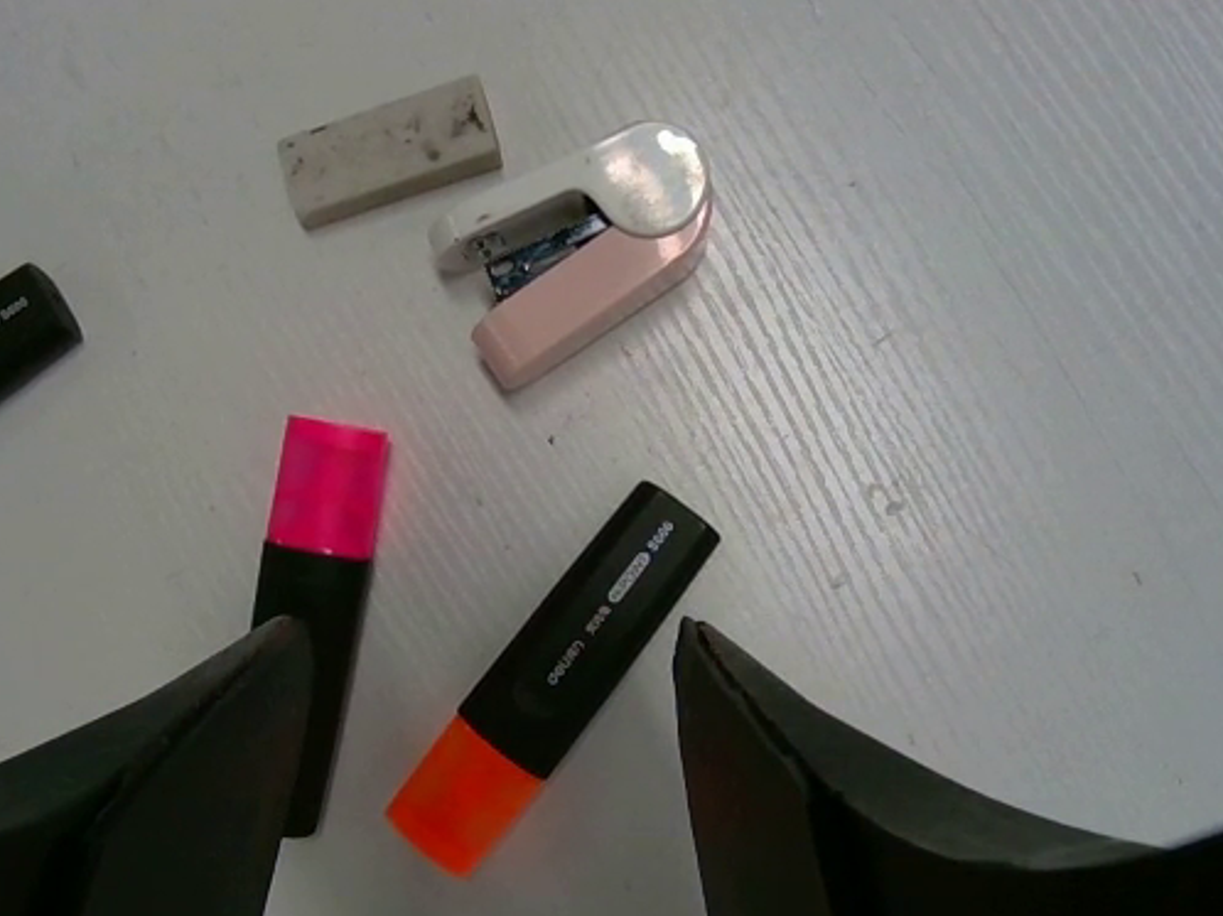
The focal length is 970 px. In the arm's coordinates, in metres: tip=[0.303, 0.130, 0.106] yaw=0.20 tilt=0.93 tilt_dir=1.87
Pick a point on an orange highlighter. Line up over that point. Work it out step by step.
Orange highlighter: pixel (570, 669)
Spot straight below the gripper: (547, 619)
Error right in the picture ≈ 0.006 m
Error up in the picture ≈ -0.012 m
Picture right, in the arm's axes = (cos(yaw), sin(yaw)) = (cos(0.20), sin(0.20)) = (0.980, 0.199)
Picture up, in the arm's axes = (-sin(yaw), cos(yaw)) = (-0.199, 0.980)
Move = error right × picture right + error up × picture up = 0.006 × (0.980, 0.199) + (-0.012) × (-0.199, 0.980) = (0.008, -0.011) m
New position = tip + move = (0.303, 0.130) + (0.008, -0.011) = (0.311, 0.119) m
Distance to move = √(0.008² + (-0.011)²) = 0.014 m
Already lined up (within 0.02 m)? 0.014 < 0.02, so yes
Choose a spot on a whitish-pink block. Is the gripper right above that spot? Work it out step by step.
Whitish-pink block: pixel (595, 266)
Spot straight below the gripper: (547, 619)
Error right in the picture ≈ 0.011 m
Error up in the picture ≈ 0.080 m
Picture right, in the arm's axes = (cos(yaw), sin(yaw)) = (cos(0.20), sin(0.20)) = (0.980, 0.199)
Picture up, in the arm's axes = (-sin(yaw), cos(yaw)) = (-0.199, 0.980)
Move = error right × picture right + error up × picture up = 0.011 × (0.980, 0.199) + 0.080 × (-0.199, 0.980) = (-0.005, 0.081) m
New position = tip + move = (0.303, 0.130) + (-0.005, 0.081) = (0.298, 0.211) m
Distance to move = √((-0.005)² + 0.081²) = 0.081 m
Lined up (within 0.02 m)? 0.081 ≥ 0.02, so no
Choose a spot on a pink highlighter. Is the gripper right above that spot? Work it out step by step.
Pink highlighter: pixel (325, 575)
Spot straight below the gripper: (547, 619)
Error right in the picture ≈ -0.055 m
Error up in the picture ≈ 0.009 m
Picture right, in the arm's axes = (cos(yaw), sin(yaw)) = (cos(0.20), sin(0.20)) = (0.980, 0.199)
Picture up, in the arm's axes = (-sin(yaw), cos(yaw)) = (-0.199, 0.980)
Move = error right × picture right + error up × picture up = -0.055 × (0.980, 0.199) + 0.009 × (-0.199, 0.980) = (-0.056, -0.002) m
New position = tip + move = (0.303, 0.130) + (-0.056, -0.002) = (0.247, 0.128) m
Distance to move = √((-0.056)² + (-0.002)²) = 0.056 m
Lined up (within 0.02 m)? 0.056 ≥ 0.02, so no
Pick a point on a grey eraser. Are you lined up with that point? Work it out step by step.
Grey eraser: pixel (391, 148)
Spot straight below the gripper: (547, 619)
Error right in the picture ≈ -0.040 m
Error up in the picture ≈ 0.116 m
Picture right, in the arm's axes = (cos(yaw), sin(yaw)) = (cos(0.20), sin(0.20)) = (0.980, 0.199)
Picture up, in the arm's axes = (-sin(yaw), cos(yaw)) = (-0.199, 0.980)
Move = error right × picture right + error up × picture up = -0.040 × (0.980, 0.199) + 0.116 × (-0.199, 0.980) = (-0.062, 0.106) m
New position = tip + move = (0.303, 0.130) + (-0.062, 0.106) = (0.241, 0.236) m
Distance to move = √((-0.062)² + 0.106²) = 0.123 m
Lined up (within 0.02 m)? 0.123 ≥ 0.02, so no
